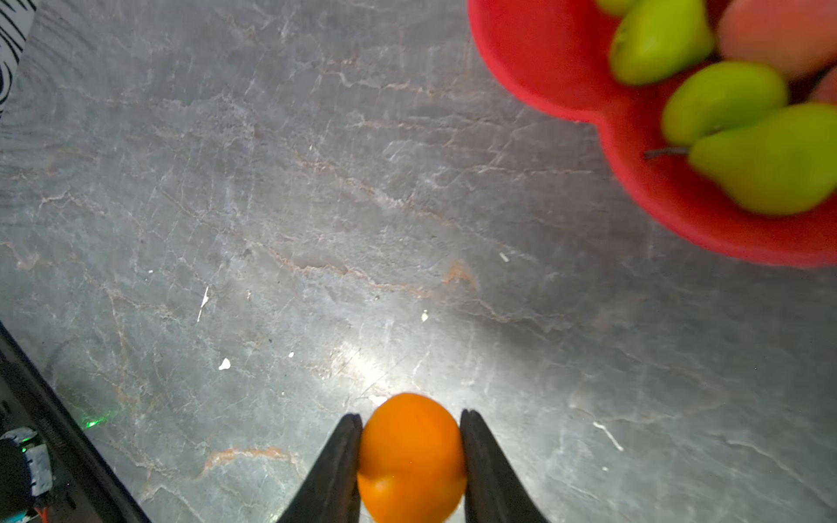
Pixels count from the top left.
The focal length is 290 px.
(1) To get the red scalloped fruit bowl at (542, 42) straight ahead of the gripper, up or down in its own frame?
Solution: Up.
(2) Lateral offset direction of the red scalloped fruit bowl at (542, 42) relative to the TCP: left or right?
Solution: Right.
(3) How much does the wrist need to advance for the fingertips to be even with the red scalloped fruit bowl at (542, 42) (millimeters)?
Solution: 86 mm.
